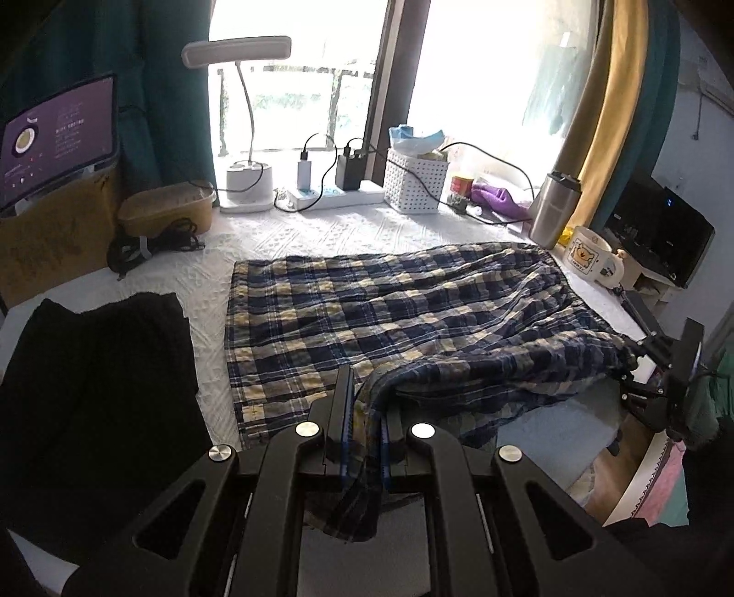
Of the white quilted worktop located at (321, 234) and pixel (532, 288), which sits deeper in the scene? white quilted worktop located at (321, 234)
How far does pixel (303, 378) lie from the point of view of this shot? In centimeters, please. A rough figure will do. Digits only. 23
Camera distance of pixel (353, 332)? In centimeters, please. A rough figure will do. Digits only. 28
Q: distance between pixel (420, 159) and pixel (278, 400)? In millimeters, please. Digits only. 454
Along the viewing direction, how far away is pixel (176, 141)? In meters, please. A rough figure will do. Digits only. 0.33
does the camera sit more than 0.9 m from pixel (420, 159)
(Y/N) N
